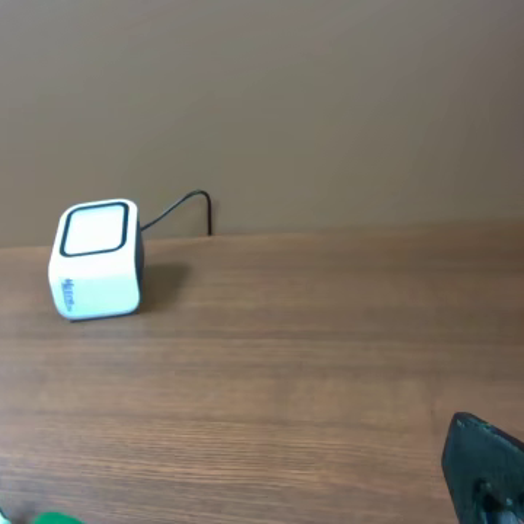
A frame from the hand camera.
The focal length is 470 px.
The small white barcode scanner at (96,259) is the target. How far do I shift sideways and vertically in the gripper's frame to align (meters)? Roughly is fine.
It's 0.12 m to the left and 0.12 m down in the gripper's frame.

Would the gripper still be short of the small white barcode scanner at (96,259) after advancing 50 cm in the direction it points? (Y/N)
N.

